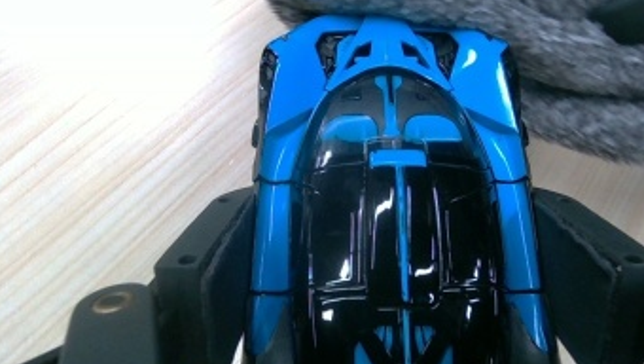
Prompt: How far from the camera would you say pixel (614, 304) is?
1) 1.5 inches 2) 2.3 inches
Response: 2

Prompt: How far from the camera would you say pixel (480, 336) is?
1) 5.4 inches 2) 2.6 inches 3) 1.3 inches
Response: 2

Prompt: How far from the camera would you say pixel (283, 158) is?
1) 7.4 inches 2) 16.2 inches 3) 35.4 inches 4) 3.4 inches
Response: 4

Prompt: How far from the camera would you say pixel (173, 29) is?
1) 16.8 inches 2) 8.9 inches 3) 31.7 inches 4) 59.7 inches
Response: 2

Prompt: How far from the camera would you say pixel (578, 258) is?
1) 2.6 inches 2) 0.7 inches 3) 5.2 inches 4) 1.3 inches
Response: 1

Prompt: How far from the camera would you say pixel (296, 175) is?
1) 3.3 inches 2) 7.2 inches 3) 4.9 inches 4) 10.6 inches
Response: 1

